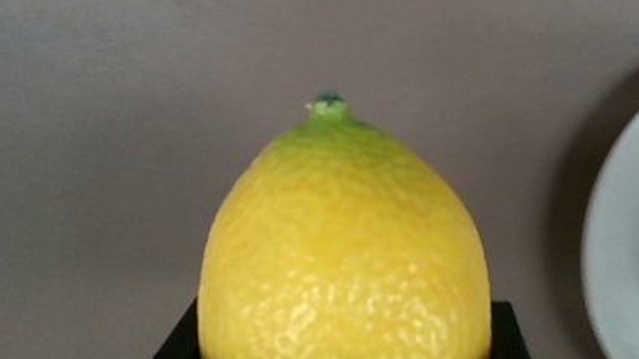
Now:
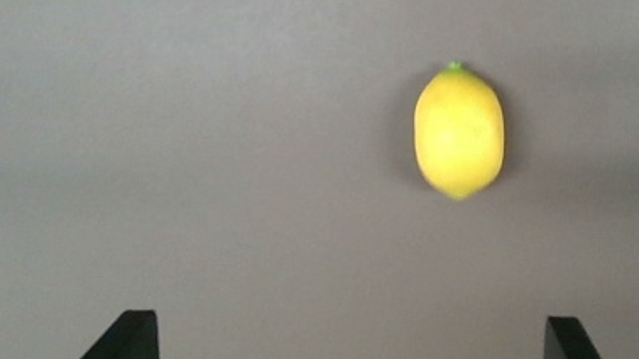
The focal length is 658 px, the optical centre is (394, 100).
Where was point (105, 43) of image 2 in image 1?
out of view
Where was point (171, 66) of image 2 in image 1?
out of view
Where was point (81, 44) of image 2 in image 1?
out of view
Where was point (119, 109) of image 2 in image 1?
out of view
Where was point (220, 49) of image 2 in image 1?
out of view
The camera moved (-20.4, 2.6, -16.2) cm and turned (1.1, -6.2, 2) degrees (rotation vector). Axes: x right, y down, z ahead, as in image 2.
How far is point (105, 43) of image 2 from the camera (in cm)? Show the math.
Same point in image 1: out of view, so can't triangulate
Depth ~ 50.9 cm
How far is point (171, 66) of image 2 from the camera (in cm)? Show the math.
Same point in image 1: out of view, so can't triangulate
Depth ~ 50.6 cm
